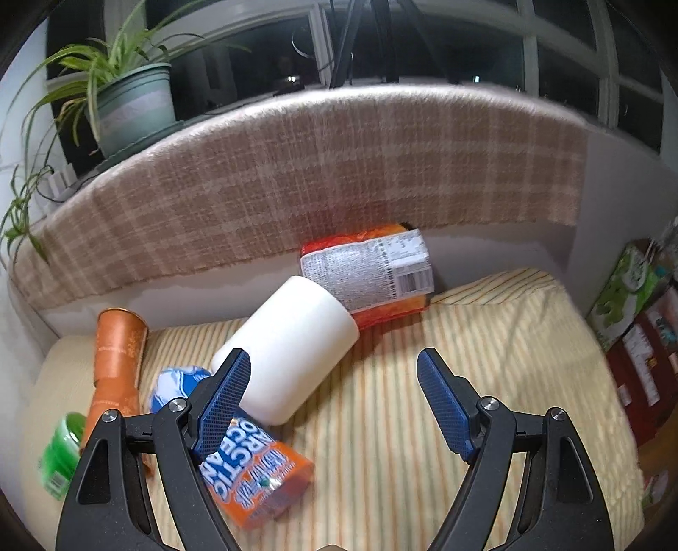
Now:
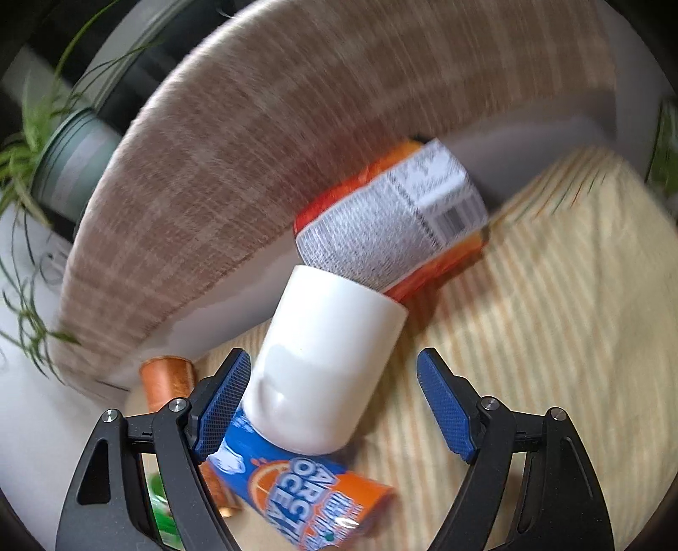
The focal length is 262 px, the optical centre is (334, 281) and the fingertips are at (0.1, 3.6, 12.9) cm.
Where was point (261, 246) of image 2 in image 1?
[262, 256]
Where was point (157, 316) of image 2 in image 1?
[139, 275]
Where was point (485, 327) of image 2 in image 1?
[410, 368]
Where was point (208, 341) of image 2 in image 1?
[172, 319]
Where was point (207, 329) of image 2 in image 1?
[175, 307]
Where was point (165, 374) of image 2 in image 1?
[124, 327]
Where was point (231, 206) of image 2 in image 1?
[260, 215]
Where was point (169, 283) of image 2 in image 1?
[173, 250]
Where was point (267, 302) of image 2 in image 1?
[240, 304]
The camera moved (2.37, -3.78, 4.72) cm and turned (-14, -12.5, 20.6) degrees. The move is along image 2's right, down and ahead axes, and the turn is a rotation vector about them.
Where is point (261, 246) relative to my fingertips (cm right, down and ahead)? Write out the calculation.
In image 1: (262, 256)
Lens distortion: small
Without the rotation = (262, 256) rotated by (14, 12.5, -20.6) degrees = (303, 210)
Disparity in x = 303 - 261 = 42 px
Pixels from centre = 303 - 334 = -31 px
Depth = (focal length · move right - pixels from centre · move ahead) / disparity = (262 · 2.37 - (-31) · 4.72) / 42 = (620.94 - (-146.32)) / 42 = 767.26 / 42 = 18.3 cm
Right of the camera ≈ -5.3 cm
Down from the camera ≈ -2.6 cm
From the fingertips = (right, down, depth) - fingertips = (-5.3, -2.6, 18.3) - (0.1, 3.6, 12.9) = (-5.4, -6.2, 5.4) cm
Is that point where the fingertips would close? no
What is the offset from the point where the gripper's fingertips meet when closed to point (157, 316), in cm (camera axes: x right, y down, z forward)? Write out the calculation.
In image 1: (139, 275)
Lens distortion: too large to triangulate
Depth ≈ 22.8 cm
Right of the camera ≈ -18.6 cm
Down from the camera ≈ 3.7 cm
From the fingertips = (right, down, depth) - fingertips = (-18.6, 3.7, 22.8) - (0.1, 3.6, 12.9) = (-18.7, 0.1, 9.9) cm
Is that point where the fingertips would close? no
